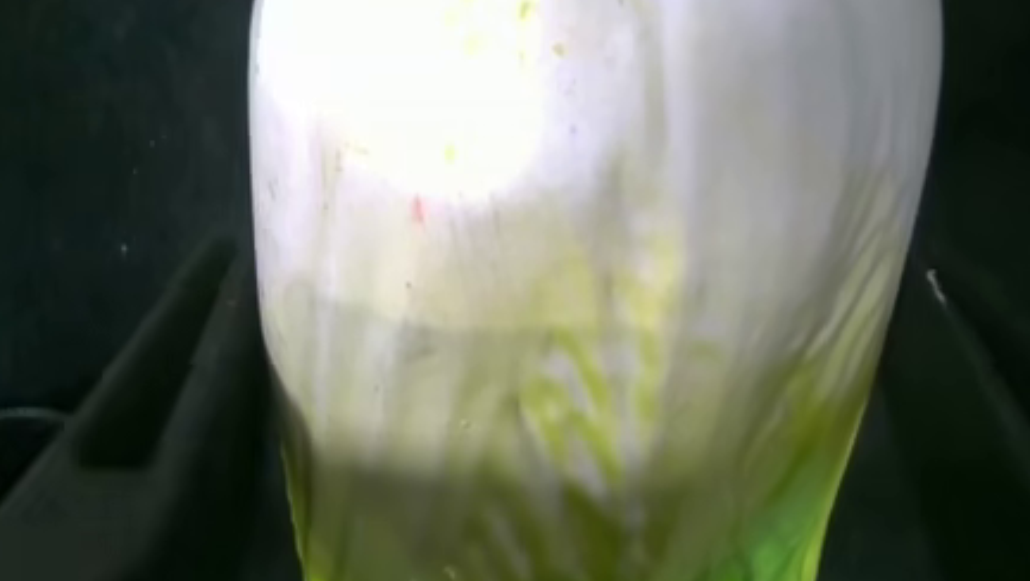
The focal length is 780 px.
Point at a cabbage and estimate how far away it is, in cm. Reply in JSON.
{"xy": [591, 189], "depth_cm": 7.4}
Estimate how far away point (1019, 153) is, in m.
0.129
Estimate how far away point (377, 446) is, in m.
0.083
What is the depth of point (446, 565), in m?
0.086
